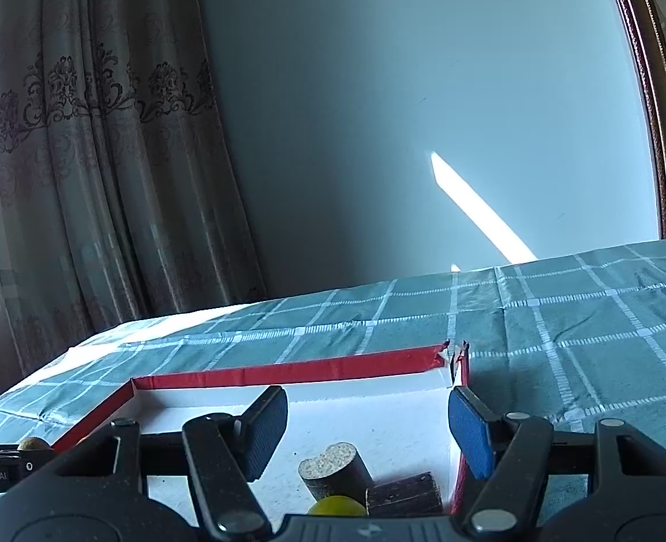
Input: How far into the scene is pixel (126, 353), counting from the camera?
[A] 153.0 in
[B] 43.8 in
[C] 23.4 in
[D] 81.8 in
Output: [C] 23.4 in
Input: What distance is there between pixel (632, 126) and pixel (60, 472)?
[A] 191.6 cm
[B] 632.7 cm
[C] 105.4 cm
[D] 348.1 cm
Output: [C] 105.4 cm
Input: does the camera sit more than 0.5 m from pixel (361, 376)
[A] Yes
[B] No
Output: [B] No
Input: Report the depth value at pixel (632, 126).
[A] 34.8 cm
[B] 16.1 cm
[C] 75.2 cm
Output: [C] 75.2 cm
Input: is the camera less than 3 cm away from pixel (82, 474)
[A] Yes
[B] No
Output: [B] No
